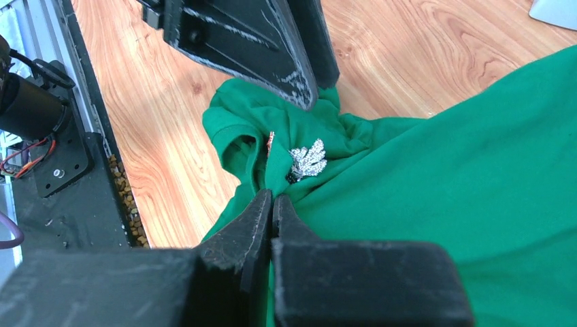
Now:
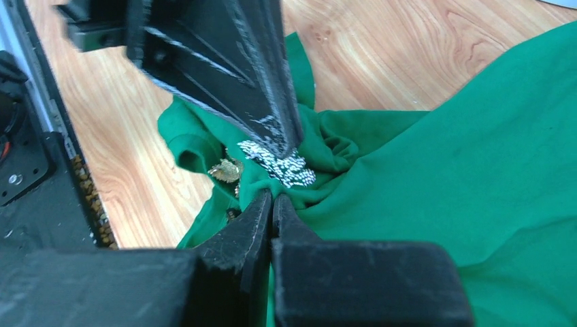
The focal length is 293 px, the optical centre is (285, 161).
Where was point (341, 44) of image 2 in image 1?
[361, 60]
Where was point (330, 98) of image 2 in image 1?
[350, 109]
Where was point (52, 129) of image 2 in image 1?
[92, 130]
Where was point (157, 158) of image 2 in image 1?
[187, 158]
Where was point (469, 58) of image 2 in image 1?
[482, 74]
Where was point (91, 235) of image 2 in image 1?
[122, 227]
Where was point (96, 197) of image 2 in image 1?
[128, 193]
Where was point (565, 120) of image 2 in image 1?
[574, 133]
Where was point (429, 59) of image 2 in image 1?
[443, 75]
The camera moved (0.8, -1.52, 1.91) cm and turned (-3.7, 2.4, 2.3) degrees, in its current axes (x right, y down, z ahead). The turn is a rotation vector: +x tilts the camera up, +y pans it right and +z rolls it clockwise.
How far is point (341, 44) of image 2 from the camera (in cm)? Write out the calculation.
Match in image 1: (361, 60)
Lens distortion: small
Corrected for the turn = (361, 60) rotated by (3.7, -2.4, -2.3) degrees = (345, 37)
Shift in y = 37 − 44 = -7 px, too small to triangulate
Depth ≈ 27.9 cm
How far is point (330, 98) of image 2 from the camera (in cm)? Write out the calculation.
Match in image 1: (350, 109)
Lens distortion: small
Corrected for the turn = (350, 109) rotated by (3.7, -2.4, -2.3) degrees = (336, 87)
Shift in y = 87 − 98 = -11 px
Pixels from centre = 87 − 161 = -74 px
Depth = (focal length × move down − pixels from centre × move ahead) / shift = (293 × (-1.52) − (-74) × 1.91) / (-11) = (-445.36 − (-141.34)) / (-11) = -304.02 / (-11) = 27.6 cm
